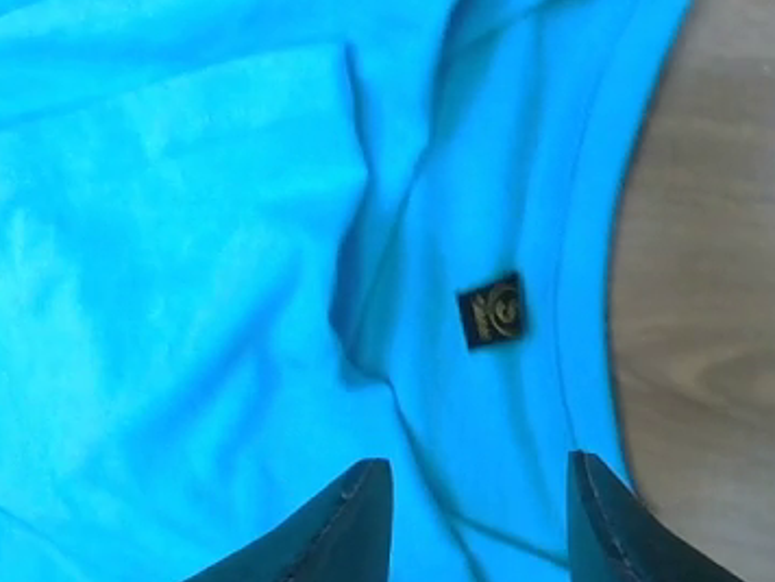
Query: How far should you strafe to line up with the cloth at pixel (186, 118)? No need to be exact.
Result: 8 cm to the left
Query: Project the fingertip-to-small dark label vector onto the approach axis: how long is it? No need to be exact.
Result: 7 cm
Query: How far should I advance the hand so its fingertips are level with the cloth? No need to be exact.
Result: 11 cm
